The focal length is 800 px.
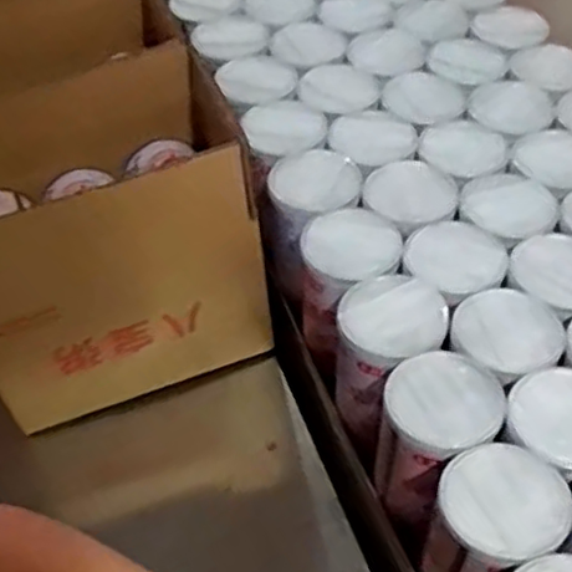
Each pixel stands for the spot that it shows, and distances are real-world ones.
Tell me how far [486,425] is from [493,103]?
0.953 feet

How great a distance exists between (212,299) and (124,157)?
123mm

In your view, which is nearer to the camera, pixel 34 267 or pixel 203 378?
pixel 34 267

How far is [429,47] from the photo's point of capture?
66.5 centimetres

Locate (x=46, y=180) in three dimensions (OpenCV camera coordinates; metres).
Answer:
(-0.170, -0.074, 0.573)

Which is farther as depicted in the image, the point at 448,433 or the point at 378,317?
the point at 378,317

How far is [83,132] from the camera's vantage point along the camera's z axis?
21.82 inches

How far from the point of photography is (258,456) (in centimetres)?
61.4

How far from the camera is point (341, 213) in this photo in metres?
0.534

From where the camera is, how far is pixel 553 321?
1.561 feet

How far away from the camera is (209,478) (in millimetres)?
613

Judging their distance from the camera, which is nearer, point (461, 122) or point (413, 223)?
point (413, 223)

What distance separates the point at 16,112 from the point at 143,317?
0.153 m

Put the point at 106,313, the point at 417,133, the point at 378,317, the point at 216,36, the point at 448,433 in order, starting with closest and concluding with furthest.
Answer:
the point at 448,433
the point at 378,317
the point at 106,313
the point at 417,133
the point at 216,36

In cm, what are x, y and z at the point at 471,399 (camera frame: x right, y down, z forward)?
(10.0, 6.2, 42.9)

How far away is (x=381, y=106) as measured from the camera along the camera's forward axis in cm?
61.5

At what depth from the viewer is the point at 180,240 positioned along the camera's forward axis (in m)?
0.510

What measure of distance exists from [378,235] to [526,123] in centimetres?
16.7

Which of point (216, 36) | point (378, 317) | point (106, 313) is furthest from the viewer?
point (216, 36)

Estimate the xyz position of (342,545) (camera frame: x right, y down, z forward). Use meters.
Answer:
(0.037, 0.170, 0.511)

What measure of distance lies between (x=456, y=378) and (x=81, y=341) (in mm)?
250

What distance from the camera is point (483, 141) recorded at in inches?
23.16

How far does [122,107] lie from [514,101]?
11.43 inches
